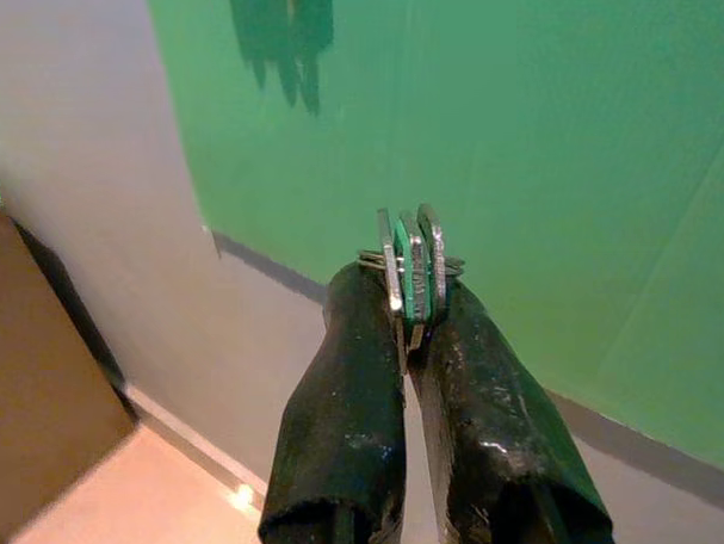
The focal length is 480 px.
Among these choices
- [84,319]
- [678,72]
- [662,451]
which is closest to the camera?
[678,72]

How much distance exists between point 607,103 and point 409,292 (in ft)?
0.428

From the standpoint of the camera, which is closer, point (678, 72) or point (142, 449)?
point (678, 72)

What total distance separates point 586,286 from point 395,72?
0.405 feet

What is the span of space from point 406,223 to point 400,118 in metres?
0.143

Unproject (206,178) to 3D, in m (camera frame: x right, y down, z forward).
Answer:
(-0.107, -0.065, 0.334)

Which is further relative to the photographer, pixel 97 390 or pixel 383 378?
pixel 97 390

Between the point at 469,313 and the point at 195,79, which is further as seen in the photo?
the point at 195,79

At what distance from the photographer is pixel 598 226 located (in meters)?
0.191

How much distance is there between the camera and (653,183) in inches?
6.76

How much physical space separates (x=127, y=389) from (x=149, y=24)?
2.497ft

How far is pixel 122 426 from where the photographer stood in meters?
0.905

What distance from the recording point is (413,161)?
8.87 inches

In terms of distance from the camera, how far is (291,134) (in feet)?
0.857

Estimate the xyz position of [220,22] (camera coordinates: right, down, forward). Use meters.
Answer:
(-0.073, -0.128, 0.246)

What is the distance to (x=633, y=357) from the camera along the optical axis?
0.213 meters

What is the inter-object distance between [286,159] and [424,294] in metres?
0.211

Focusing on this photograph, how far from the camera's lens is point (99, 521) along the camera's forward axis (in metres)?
0.846

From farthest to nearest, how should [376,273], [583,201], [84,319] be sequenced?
1. [84,319]
2. [583,201]
3. [376,273]

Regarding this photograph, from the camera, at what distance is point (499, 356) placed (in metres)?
0.071

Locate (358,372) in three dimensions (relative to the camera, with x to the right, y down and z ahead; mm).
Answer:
(-1, 14, 66)

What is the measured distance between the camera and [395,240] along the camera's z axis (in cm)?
9.0
